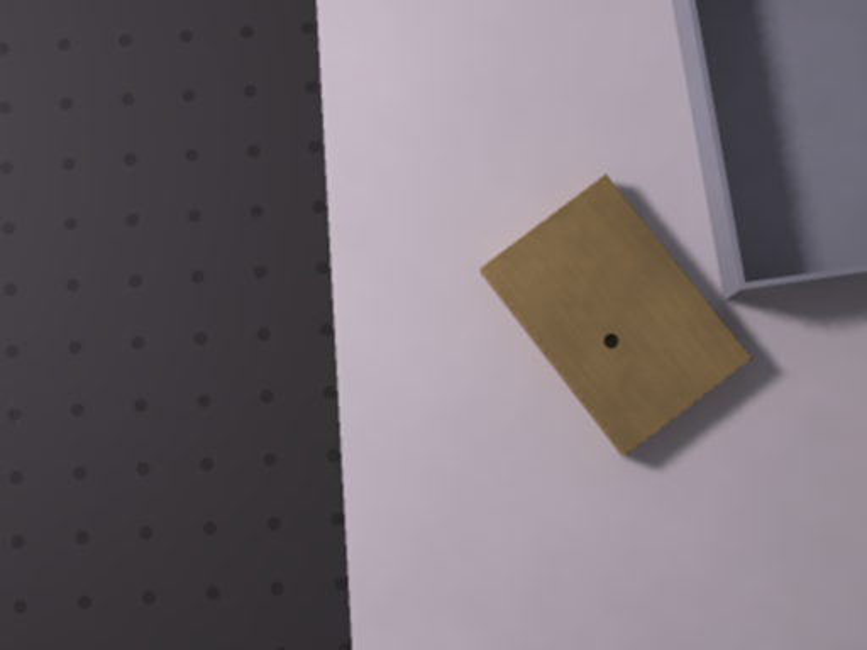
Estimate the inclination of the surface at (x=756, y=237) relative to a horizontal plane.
0 degrees
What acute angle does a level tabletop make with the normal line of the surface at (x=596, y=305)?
90 degrees
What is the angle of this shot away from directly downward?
7 degrees
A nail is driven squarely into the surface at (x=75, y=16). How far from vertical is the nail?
0 degrees
